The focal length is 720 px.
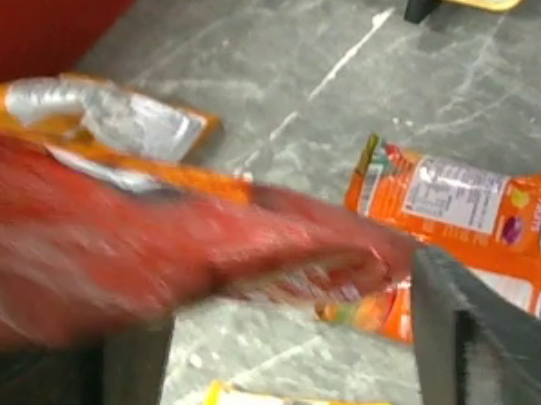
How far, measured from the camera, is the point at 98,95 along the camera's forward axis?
537mm

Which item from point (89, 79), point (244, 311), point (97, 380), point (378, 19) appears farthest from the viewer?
point (89, 79)

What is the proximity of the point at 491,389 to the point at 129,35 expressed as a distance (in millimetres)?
613

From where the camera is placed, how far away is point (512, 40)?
0.509 meters

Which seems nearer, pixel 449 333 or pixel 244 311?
pixel 449 333

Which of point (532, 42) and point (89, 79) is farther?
point (89, 79)

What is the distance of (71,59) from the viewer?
65.9 cm

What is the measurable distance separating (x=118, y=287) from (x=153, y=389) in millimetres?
29

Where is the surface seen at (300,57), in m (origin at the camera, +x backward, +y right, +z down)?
(-0.577, 0.025, -0.118)

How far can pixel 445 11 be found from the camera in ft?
1.767

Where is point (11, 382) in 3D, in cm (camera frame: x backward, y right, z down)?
(-7.6, -2.6, 1.8)

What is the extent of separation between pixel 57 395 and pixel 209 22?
573 millimetres

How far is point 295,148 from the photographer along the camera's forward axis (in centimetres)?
55.0

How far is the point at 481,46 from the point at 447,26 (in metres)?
0.033

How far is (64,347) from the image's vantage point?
90 millimetres

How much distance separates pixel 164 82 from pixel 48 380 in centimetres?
56.0

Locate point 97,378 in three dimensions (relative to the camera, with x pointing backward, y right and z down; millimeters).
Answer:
(-96, -22, 23)

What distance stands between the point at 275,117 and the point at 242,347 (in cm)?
18.0

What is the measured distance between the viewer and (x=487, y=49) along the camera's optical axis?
51.5cm

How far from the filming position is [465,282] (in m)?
0.118

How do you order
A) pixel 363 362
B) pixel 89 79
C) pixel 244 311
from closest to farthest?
1. pixel 363 362
2. pixel 244 311
3. pixel 89 79

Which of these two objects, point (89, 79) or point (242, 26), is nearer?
point (242, 26)

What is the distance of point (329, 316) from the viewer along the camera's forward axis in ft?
1.593
